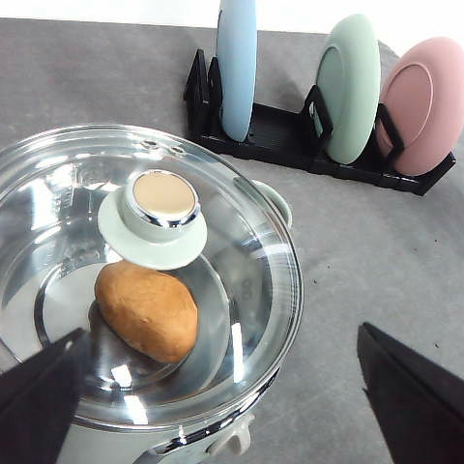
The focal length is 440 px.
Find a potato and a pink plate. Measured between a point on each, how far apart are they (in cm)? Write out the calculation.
Potato: at (147, 306), depth ≈ 32.7 cm
Pink plate: at (426, 89), depth ≈ 61.2 cm
Gap across the image ≈ 41.9 cm
Depth gap = 61.2 - 32.7 = 28.5 cm
Distance = sqrt(gap across the image^2 + depth gap^2) = sqrt(41.9^2 + 28.5^2) = 50.7 cm
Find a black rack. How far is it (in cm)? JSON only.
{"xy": [282, 137], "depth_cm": 68.9}
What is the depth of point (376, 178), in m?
0.698
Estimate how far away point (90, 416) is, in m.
0.235
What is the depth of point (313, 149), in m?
0.671
